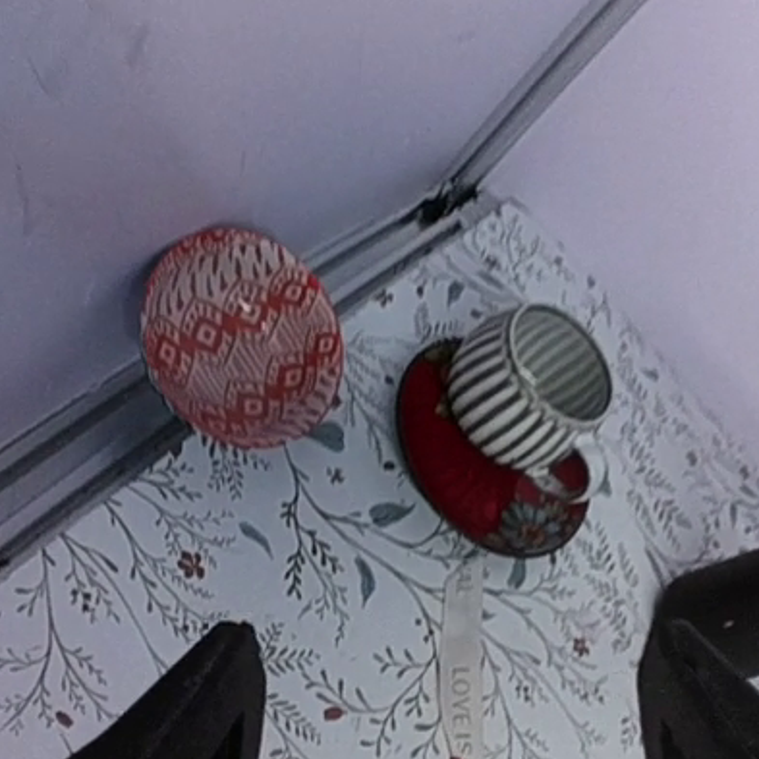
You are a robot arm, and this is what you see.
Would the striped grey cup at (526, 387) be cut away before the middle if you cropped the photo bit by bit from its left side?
No

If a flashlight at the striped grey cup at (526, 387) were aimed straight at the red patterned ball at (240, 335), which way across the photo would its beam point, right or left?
Left

